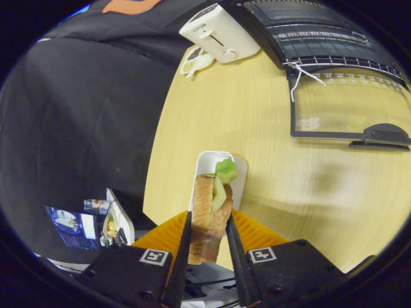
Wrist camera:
The surface at (228, 60) lies at roughly 11.1 inches from the camera.
Relative to the camera, the table at (231, 114) sits at a depth of 10.6 inches.
From the viewpoint of this photo, the surface at (211, 120) is 11.9 inches away.
The distance from the camera to the surface at (293, 158) is 7.1 inches.
The white plate at (209, 162) lies at roughly 9.8 inches from the camera.
Checking the sandwich at (211, 211) against the surface at (199, 66), the one with less depth is the sandwich at (211, 211).
The actual distance between the surface at (284, 206) and the table at (231, 114) is close to 8.0 inches.
Measured from the camera, the surface at (286, 101) sits behind the surface at (311, 235) by 2.6 inches.
